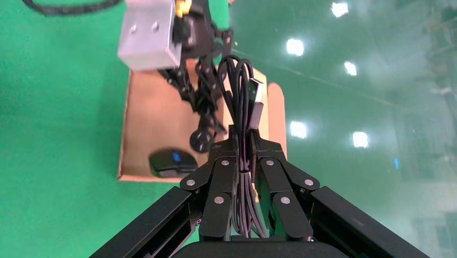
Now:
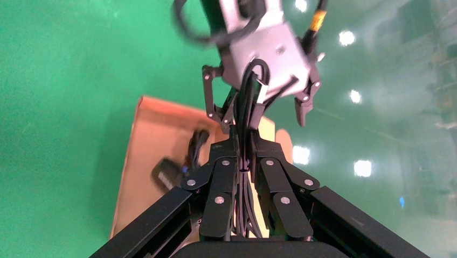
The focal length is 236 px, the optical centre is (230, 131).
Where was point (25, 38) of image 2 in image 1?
out of view
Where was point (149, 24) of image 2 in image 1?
out of view
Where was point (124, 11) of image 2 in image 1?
out of view
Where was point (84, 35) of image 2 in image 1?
out of view
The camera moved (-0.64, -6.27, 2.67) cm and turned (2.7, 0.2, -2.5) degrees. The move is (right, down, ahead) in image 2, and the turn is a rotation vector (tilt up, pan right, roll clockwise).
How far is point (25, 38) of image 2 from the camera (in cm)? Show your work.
Same point in image 1: out of view, so can't triangulate
Depth ≈ 37.5 cm
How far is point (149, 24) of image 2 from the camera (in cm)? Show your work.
Same point in image 1: out of view, so can't triangulate
Depth ≈ 49.3 cm
